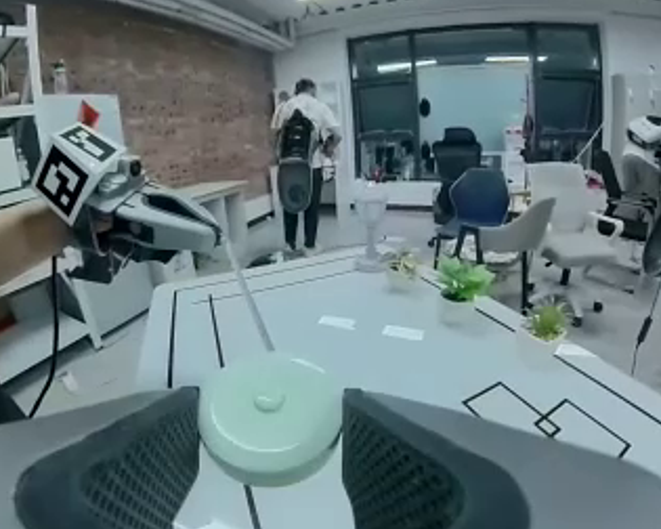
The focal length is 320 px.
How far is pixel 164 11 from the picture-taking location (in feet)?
7.24

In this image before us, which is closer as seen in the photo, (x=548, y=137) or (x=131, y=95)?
(x=131, y=95)

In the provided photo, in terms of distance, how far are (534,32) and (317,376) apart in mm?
5352

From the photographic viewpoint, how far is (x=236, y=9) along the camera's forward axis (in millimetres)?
3237

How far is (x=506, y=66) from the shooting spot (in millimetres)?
3739

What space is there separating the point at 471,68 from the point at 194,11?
369.8cm

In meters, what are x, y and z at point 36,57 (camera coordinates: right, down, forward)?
(-1.469, -1.059, 0.981)

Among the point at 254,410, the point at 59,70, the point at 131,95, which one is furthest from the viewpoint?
the point at 131,95

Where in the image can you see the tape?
(257, 315)

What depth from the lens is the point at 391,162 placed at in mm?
4801

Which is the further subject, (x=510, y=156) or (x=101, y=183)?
(x=510, y=156)

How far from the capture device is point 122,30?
1.98m

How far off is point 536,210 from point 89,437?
174.5 cm

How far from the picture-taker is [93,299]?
1.61 m

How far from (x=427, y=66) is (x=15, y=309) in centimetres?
543.5

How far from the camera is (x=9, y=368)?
1.13m

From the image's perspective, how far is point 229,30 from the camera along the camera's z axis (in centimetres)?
307.8

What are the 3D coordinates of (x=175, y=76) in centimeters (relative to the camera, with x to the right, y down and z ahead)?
(-155.4, -195.2, 266.2)

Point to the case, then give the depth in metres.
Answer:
[271,418], 0.098 metres
